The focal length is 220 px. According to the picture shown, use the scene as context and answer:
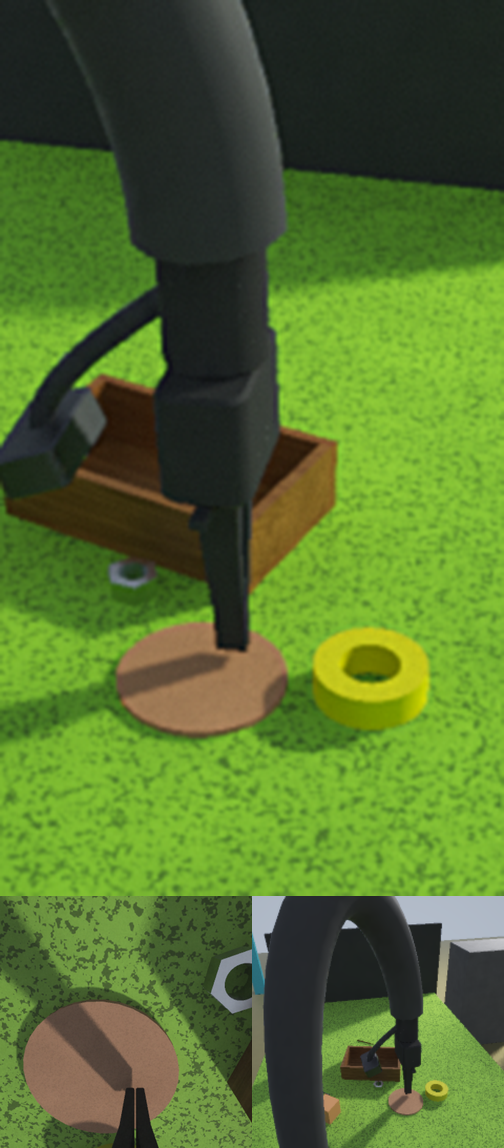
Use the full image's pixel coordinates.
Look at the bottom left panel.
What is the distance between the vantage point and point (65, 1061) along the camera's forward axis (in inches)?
4.93

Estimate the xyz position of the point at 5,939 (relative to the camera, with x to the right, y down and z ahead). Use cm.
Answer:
(-5.7, -3.9, 10.7)

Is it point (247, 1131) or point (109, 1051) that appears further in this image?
point (247, 1131)

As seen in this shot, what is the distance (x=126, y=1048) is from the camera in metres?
0.121

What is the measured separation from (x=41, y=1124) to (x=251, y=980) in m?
0.153

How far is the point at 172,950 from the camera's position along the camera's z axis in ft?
0.343

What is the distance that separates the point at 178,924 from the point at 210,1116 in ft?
0.387

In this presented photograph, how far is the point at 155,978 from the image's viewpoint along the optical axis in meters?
0.110

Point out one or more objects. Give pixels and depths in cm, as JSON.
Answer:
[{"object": "coaster", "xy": [99, 1063], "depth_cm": 12.5}]

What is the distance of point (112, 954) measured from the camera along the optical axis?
4.20 inches

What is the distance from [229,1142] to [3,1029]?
0.161m

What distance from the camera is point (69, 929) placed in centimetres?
10.4

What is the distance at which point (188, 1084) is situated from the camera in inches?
5.21

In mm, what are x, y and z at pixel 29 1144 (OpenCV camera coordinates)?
(-67, 86, 156)

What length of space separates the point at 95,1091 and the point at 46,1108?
0.034 m

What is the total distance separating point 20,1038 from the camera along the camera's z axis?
126 millimetres
